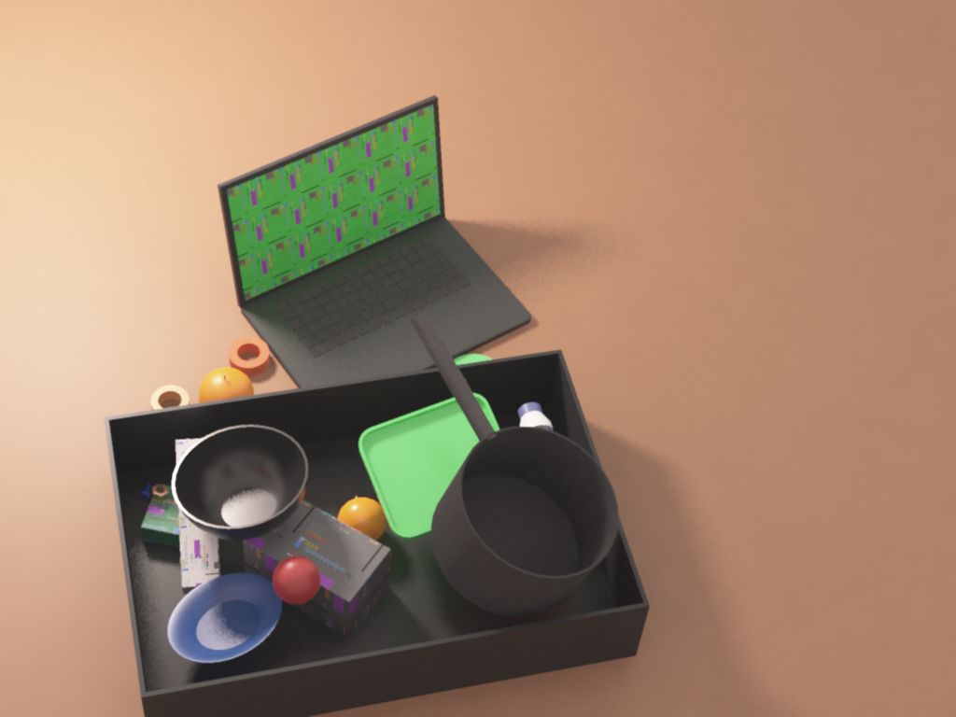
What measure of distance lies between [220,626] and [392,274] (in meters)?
0.643

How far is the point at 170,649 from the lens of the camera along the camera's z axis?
6.944 feet

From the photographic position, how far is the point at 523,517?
2.143 meters

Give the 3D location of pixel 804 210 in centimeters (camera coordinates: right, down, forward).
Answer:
(50.1, -22.7, 266.3)

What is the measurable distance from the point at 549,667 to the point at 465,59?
3.682ft

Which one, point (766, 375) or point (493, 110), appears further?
point (493, 110)

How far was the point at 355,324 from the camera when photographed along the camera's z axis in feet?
8.024

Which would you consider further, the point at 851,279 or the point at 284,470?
the point at 851,279

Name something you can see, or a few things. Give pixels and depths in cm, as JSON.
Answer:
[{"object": "laptop", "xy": [359, 255], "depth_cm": 253.0}, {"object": "bowl", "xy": [241, 482], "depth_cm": 217.5}]

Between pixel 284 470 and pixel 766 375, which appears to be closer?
pixel 284 470

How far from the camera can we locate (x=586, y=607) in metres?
2.192

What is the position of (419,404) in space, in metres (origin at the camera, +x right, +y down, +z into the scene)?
(-0.078, 0.062, 2.314)

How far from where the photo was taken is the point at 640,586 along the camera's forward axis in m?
2.079

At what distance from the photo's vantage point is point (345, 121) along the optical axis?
2720 millimetres

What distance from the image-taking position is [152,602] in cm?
215.6

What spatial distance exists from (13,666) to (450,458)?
588 millimetres

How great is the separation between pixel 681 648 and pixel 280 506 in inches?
20.88

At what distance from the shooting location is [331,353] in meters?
2.411
